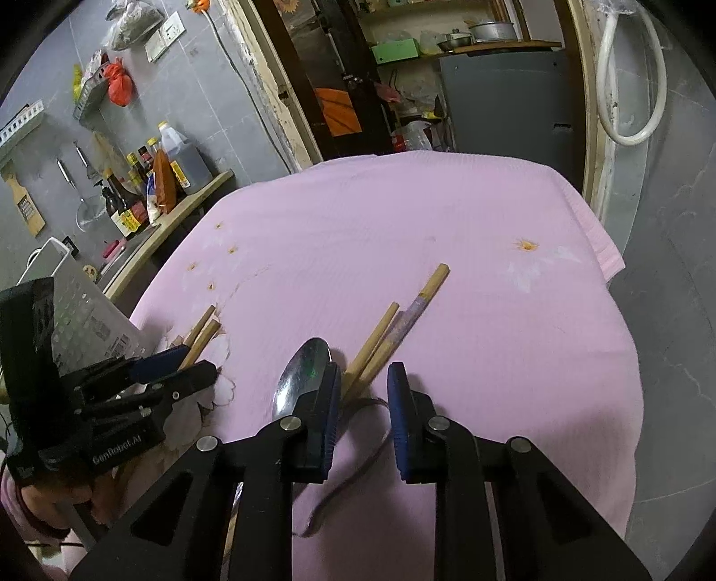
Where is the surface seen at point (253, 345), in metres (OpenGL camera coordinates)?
(-0.072, -0.030, -0.175)

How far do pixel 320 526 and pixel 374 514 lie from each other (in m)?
0.026

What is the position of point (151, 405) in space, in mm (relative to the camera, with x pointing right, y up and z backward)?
(-121, -60, -117)

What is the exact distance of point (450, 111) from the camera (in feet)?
2.240

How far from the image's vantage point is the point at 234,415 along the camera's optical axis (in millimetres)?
143

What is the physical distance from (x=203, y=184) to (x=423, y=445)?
2.670ft

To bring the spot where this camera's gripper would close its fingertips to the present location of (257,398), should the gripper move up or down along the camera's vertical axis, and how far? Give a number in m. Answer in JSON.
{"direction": "down", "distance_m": 0.021}

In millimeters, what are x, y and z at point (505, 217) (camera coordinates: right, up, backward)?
(111, 64, -181)

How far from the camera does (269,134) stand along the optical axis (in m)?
0.567

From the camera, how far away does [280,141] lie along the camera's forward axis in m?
0.578

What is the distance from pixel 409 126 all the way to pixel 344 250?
57.05 inches

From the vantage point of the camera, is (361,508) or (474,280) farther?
(474,280)

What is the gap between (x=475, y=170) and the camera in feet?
0.748

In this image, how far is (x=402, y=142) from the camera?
127.5 centimetres

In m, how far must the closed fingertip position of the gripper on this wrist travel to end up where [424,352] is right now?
0.034

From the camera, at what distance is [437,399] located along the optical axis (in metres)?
0.117

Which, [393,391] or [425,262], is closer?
[393,391]

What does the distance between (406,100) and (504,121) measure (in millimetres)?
1062

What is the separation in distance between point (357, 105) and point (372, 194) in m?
1.210

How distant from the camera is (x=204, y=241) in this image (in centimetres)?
30.6

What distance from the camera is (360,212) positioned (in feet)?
0.766

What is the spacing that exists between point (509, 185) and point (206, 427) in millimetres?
302

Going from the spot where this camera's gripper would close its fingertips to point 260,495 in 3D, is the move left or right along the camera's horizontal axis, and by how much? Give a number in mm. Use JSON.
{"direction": "left", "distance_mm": 24}

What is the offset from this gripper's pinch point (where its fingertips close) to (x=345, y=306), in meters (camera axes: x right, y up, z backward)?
(-0.010, 0.034, -0.042)

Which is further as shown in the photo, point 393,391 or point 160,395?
point 160,395

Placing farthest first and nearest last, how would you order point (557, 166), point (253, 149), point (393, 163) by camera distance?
point (557, 166) → point (253, 149) → point (393, 163)

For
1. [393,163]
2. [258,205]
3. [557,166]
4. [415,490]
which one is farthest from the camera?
[557,166]
